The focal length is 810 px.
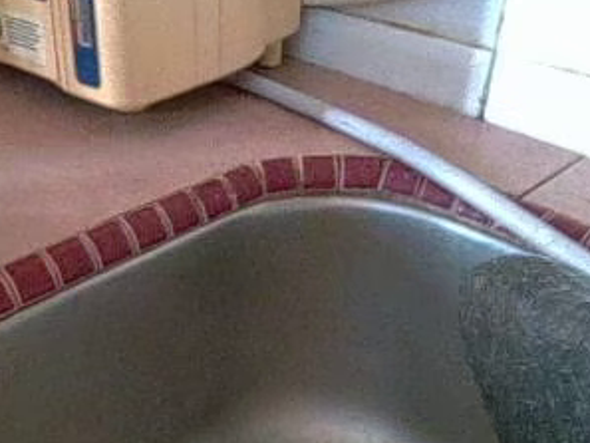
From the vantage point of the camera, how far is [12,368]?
11.50 inches

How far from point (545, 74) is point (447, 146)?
2.21 inches

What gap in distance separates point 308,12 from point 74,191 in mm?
204

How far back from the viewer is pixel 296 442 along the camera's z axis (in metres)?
0.414

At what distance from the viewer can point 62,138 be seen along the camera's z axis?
391 mm

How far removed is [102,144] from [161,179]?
47mm

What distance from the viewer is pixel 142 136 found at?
397 millimetres

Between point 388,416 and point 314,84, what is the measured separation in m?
0.190

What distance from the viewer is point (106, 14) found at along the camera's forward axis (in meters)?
0.351

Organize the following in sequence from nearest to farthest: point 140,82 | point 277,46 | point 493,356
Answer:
point 493,356 → point 140,82 → point 277,46

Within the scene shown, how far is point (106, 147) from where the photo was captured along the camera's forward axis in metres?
0.385

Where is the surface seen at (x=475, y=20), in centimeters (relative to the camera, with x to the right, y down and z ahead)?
(8.9, -10.2, 42.0)

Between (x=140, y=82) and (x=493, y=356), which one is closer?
(x=493, y=356)

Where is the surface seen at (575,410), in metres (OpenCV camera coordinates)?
(0.026, 0.018, 0.079)

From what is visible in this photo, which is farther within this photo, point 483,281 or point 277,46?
point 277,46

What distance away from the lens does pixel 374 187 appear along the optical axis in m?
0.376

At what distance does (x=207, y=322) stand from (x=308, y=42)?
20.2 centimetres

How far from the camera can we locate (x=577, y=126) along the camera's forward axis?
1.322 ft

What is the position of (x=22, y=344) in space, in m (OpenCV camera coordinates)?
(-0.106, 0.047, 0.292)

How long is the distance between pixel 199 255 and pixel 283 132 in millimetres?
89

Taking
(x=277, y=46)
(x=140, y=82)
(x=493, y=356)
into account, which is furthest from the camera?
(x=277, y=46)

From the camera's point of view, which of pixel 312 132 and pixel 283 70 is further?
pixel 283 70

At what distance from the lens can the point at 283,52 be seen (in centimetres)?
50.1
